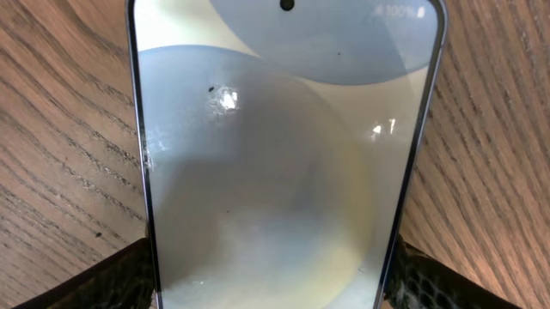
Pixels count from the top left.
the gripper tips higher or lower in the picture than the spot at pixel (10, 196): lower
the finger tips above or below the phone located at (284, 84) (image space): below
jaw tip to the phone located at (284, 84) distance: 6 centimetres
